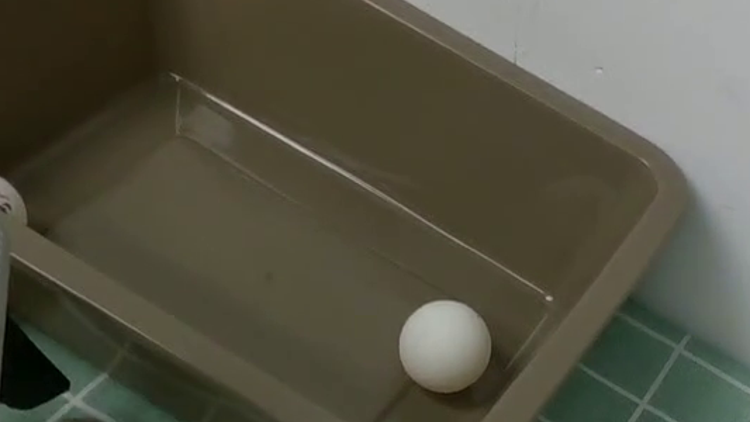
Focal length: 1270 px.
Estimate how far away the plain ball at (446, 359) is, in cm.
54.6
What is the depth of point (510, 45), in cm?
58.8
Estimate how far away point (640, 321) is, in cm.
63.5
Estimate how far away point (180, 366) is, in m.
0.442
